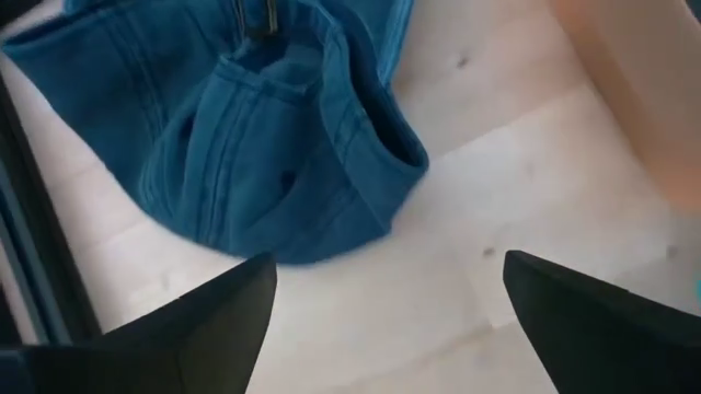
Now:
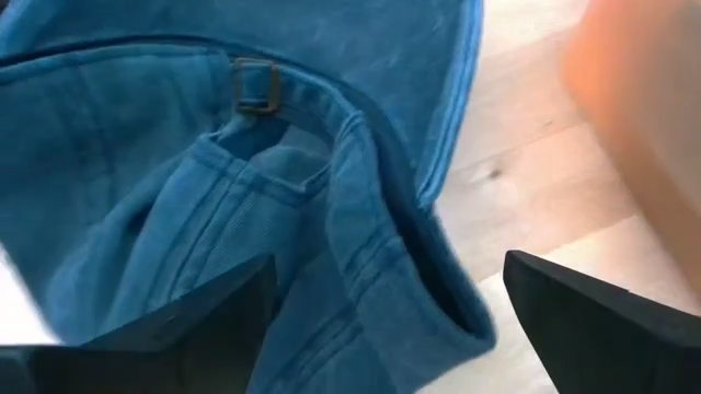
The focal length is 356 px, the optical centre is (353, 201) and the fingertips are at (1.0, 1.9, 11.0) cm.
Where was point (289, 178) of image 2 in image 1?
[292, 83]
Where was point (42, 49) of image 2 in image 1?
[97, 3]
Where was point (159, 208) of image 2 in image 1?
[200, 115]
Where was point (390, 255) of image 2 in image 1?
[357, 120]
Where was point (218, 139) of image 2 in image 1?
[235, 58]
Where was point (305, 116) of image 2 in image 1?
[301, 31]
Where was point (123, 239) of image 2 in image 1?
[179, 142]
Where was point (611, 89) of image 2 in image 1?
out of view
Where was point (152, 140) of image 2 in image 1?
[186, 65]
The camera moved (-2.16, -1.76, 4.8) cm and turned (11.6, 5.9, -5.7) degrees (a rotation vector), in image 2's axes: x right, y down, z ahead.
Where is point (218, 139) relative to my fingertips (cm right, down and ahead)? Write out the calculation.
In image 1: (235, 58)
Lens distortion: small, but the shift is too small to rely on once the turn is undone
Estimated depth ≈ 15.4 cm
Right of the camera = (x - centre x) · depth / focal length = (218 - 353) · 15.4 / 356 = -5.8 cm
Down from the camera = (y - centre y) · depth / focal length = (139 - 201) · 15.4 / 356 = -2.7 cm
Offset = (right, down, depth) - fingertips = (-5.8, -2.7, 15.4) - (1.0, 1.9, 11.0) = (-6.8, -4.6, 4.4) cm
Between the fingers? no
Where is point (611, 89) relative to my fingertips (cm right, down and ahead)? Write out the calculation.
In image 1: out of view, so can't triangulate
Estimated depth ≈ 15.0 cm
Right of the camera ≈ 11.0 cm
Down from the camera ≈ -4.8 cm
Offset = (right, down, depth) - fingertips = (11.0, -4.8, 15.0) - (1.0, 1.9, 11.0) = (10.0, -6.7, 4.0) cm
Between the fingers? no
